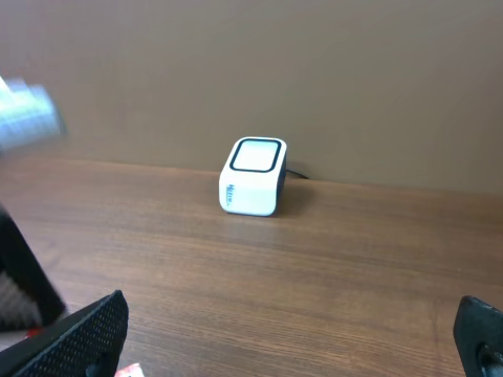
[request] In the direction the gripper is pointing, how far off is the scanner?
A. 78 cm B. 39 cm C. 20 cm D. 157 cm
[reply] B.
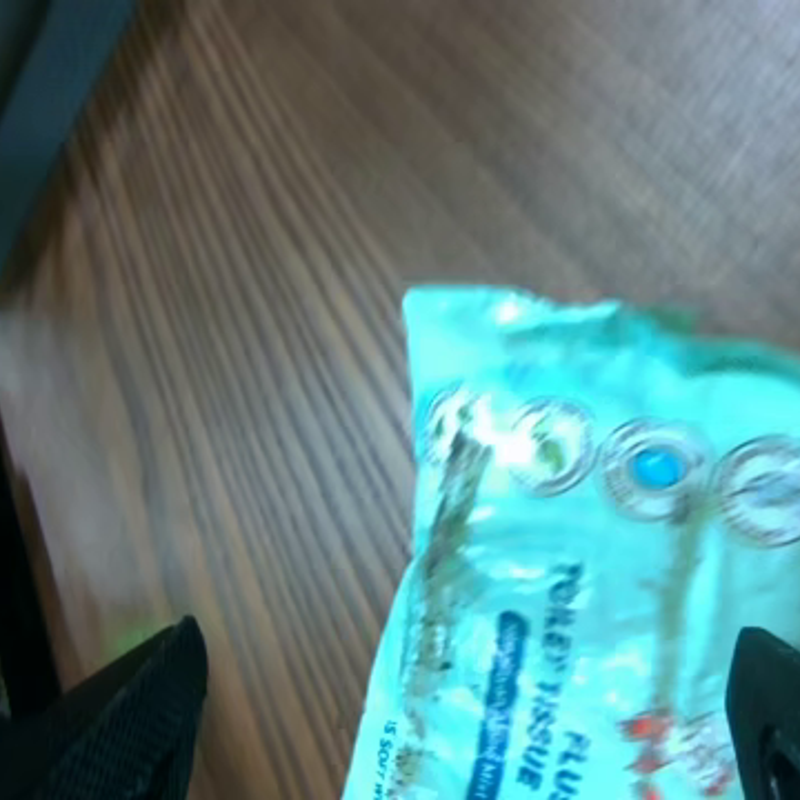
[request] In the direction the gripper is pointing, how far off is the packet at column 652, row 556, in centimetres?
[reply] 1 cm.
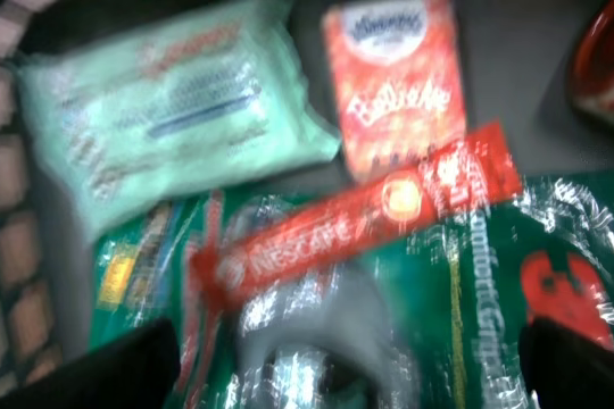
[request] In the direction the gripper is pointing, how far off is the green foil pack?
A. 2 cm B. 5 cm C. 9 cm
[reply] B.
